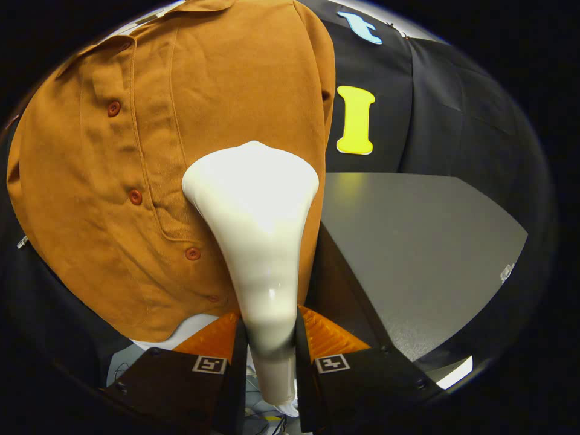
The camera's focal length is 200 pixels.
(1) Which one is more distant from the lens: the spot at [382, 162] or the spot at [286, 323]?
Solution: spot at [382, 162]
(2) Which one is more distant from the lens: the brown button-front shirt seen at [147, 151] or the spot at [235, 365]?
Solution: brown button-front shirt seen at [147, 151]
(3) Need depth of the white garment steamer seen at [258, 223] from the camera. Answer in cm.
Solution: 11.7
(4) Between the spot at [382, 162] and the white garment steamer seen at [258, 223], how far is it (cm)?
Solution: 85.2
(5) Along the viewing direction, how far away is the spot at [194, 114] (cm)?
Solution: 11.9
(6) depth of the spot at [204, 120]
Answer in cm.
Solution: 12.5
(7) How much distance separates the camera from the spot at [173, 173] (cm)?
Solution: 13.7
